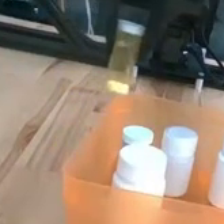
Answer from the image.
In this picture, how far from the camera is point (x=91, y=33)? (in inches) Somewhere near 33.2 in.
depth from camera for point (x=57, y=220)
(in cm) 37.6 cm.
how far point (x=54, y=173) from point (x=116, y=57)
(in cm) I get 12.9 cm.
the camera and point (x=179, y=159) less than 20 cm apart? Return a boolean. false
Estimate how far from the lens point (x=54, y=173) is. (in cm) The depth is 44.3 cm.
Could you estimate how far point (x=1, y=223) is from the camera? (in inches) I'd estimate 14.5 in.
